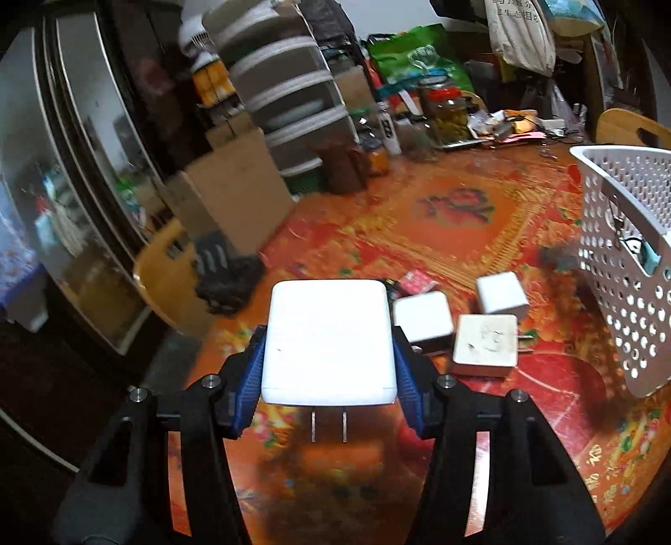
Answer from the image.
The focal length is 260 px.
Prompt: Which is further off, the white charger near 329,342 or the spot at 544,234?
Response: The spot at 544,234.

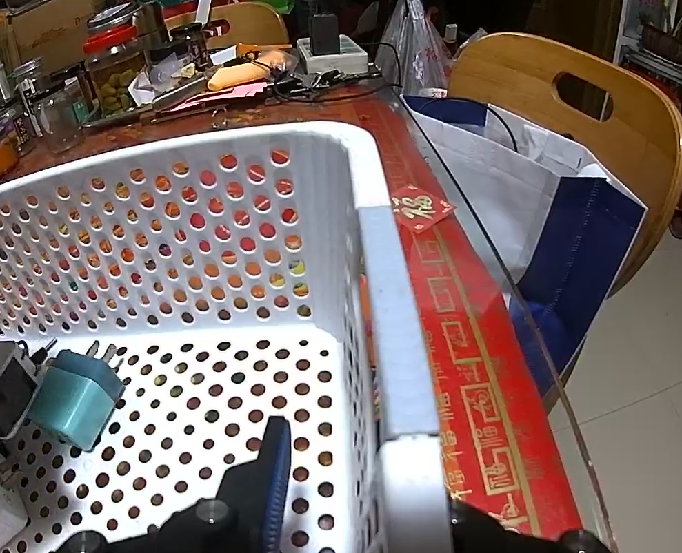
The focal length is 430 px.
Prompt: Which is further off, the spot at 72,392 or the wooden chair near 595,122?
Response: The wooden chair near 595,122.

